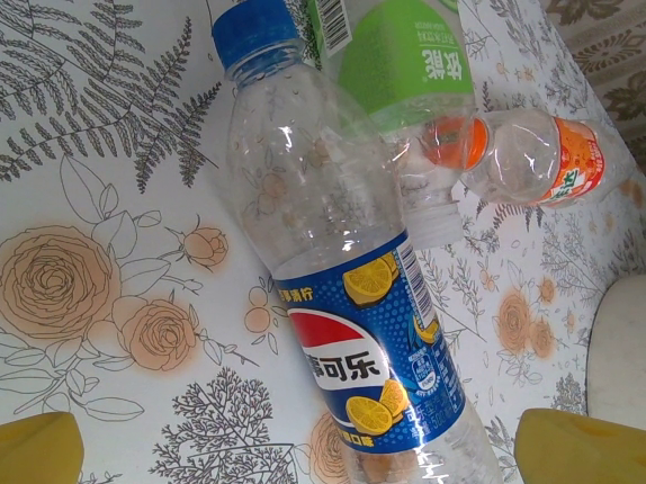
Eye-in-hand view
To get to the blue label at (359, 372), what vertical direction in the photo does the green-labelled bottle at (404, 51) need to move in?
Down

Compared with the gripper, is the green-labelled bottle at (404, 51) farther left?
No

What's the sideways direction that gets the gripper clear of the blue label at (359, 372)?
Left

